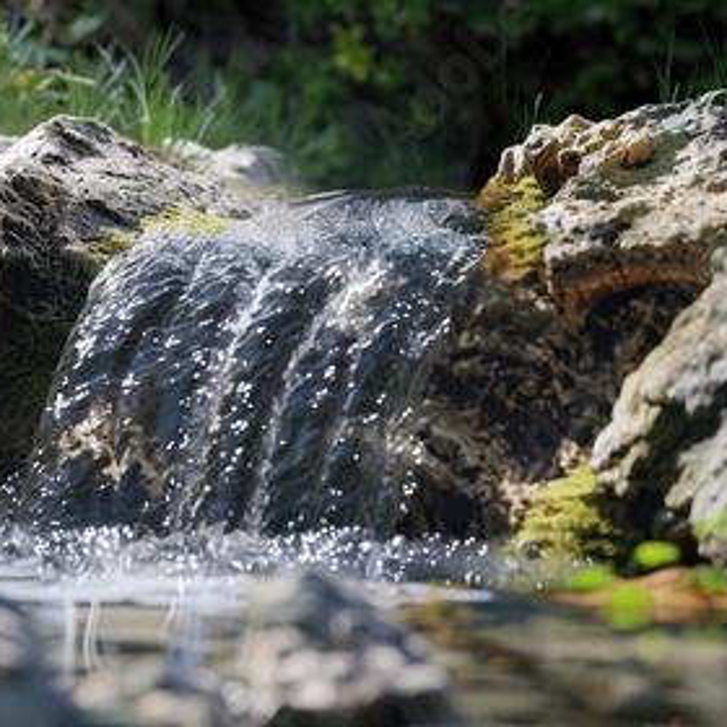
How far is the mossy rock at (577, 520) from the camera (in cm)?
312.7
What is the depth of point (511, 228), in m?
3.707
